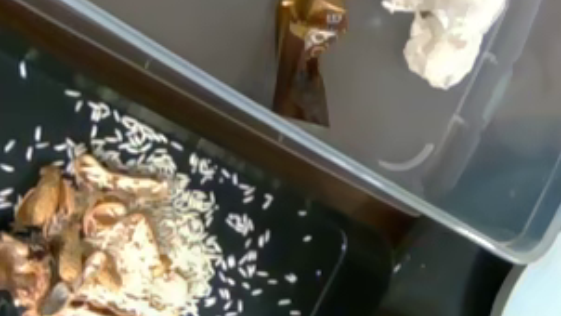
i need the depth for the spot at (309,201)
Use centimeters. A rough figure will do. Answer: 36 centimeters
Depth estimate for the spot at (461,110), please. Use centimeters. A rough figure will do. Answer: 39 centimeters
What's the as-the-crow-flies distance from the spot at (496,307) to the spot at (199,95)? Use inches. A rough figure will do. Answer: 10 inches
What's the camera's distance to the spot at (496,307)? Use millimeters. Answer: 406 millimeters
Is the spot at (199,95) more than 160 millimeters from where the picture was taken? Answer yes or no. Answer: yes
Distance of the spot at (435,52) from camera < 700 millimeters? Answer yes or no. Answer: yes
